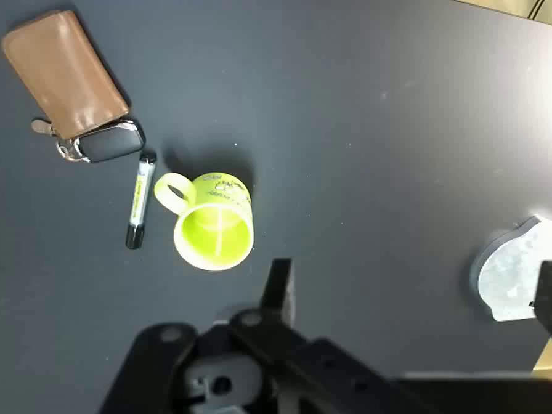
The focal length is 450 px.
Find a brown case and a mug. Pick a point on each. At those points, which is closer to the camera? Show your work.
Brown case: pixel (47, 48), depth ≈ 45.1 cm
Mug: pixel (214, 227), depth ≈ 55.7 cm
Comparison: 45.1 < 55.7
Answer: brown case
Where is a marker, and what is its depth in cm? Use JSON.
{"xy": [135, 235], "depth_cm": 57.2}
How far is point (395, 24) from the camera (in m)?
0.53
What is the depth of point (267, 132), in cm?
56.0
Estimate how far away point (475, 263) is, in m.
0.72
